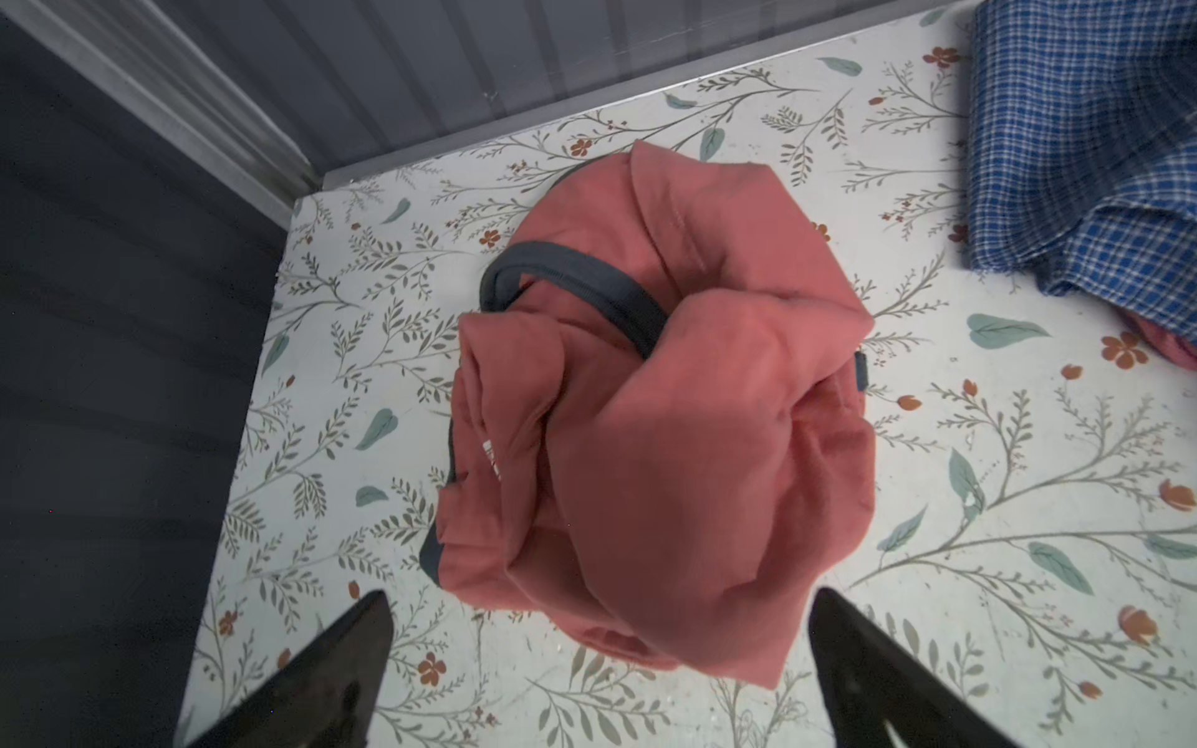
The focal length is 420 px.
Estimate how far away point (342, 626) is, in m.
0.08
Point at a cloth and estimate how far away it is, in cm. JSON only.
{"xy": [654, 502], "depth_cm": 14.6}
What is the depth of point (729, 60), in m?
0.33
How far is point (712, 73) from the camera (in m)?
0.33
